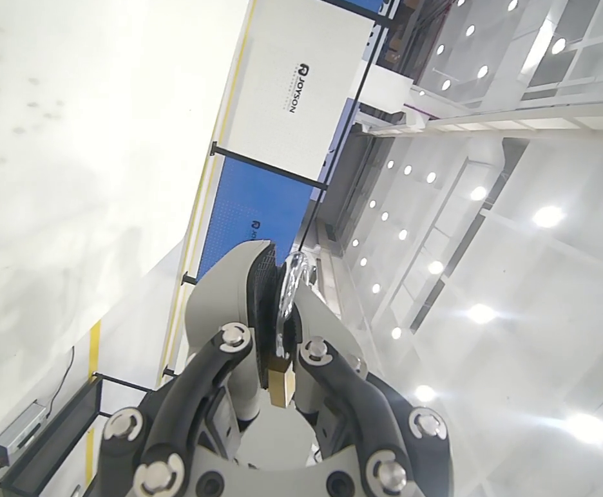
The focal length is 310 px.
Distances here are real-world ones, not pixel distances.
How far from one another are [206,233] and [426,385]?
8273 millimetres

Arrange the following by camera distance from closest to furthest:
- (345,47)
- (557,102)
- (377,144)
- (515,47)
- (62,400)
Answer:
(62,400), (345,47), (557,102), (515,47), (377,144)

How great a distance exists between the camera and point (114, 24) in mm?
228

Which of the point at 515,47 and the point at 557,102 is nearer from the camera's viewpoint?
the point at 557,102

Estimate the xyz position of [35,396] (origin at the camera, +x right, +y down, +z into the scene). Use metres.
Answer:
(-1.357, 0.749, 1.368)

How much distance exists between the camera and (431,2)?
478.49 inches

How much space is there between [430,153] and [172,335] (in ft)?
35.300

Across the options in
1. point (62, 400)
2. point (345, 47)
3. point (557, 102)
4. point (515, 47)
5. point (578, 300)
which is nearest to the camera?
point (62, 400)

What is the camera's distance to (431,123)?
10.847 metres

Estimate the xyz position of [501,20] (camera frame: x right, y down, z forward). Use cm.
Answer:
(612.6, -699.9, 967.8)

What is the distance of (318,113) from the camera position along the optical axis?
9.684 ft

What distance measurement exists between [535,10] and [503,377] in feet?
31.986

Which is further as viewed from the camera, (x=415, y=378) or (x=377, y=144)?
(x=377, y=144)

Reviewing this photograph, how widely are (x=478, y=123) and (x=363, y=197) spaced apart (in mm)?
4751

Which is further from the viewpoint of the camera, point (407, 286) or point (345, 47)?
point (407, 286)

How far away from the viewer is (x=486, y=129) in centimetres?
979.4

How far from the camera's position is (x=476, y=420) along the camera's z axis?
24.582 ft

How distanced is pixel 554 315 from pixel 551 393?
1.772m

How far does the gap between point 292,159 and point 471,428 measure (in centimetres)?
828.9

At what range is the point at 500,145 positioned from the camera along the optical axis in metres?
9.546

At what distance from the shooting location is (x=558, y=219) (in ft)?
24.348

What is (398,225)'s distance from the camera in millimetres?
11386

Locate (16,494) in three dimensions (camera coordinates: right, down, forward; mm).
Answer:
(-1491, 1280, 1299)
